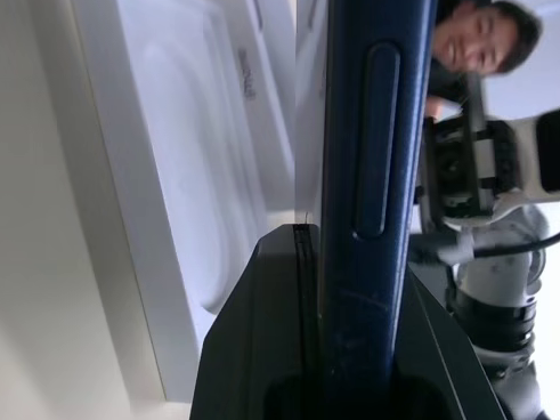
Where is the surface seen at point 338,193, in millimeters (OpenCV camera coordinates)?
(7, -2, 57)

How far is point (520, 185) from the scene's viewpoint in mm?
231

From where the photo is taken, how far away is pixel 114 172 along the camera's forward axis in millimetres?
163

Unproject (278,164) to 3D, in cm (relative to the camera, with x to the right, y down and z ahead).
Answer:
(-0.1, -3.0, 29.6)

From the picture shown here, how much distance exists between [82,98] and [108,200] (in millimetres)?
37

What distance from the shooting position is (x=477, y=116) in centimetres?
22.7

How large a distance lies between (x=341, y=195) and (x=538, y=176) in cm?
20.7

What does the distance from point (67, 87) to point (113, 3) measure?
0.037 m

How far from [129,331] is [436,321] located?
12.3 centimetres

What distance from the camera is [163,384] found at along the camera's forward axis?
173 mm

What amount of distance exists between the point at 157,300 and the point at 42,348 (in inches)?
1.84

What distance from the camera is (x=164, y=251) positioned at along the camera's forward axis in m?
0.169

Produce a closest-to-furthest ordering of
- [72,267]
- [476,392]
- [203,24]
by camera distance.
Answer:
1. [476,392]
2. [72,267]
3. [203,24]

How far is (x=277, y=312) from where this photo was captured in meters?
0.067

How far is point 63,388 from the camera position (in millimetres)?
133

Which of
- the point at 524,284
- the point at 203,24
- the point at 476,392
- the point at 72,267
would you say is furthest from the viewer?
the point at 524,284

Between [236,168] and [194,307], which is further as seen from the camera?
[236,168]

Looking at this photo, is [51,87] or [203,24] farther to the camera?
[203,24]

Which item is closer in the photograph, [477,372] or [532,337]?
[477,372]

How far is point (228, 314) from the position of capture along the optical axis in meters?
0.068

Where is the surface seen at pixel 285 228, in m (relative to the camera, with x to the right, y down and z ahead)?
(0.001, 0.004, 0.089)

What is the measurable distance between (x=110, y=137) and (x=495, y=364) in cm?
35.6

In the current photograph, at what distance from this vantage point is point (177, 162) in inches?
7.92
